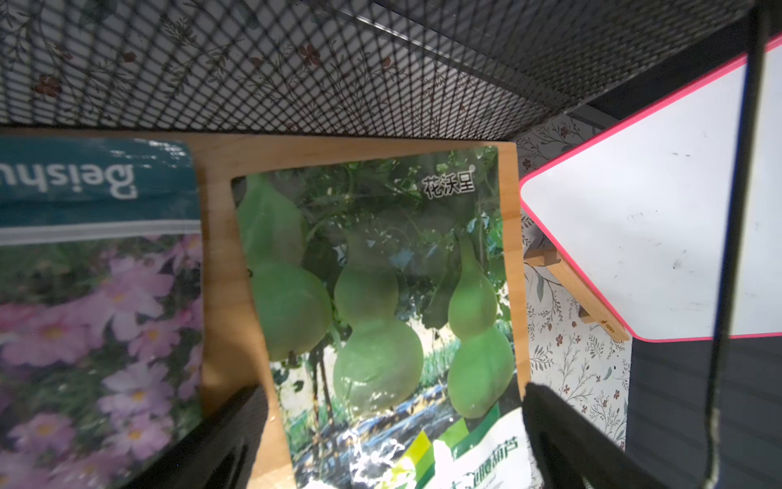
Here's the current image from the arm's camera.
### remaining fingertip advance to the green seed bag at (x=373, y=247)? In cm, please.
3.8

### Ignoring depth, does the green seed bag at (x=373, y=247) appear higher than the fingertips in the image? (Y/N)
Y

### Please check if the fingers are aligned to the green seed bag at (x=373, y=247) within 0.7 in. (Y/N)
N

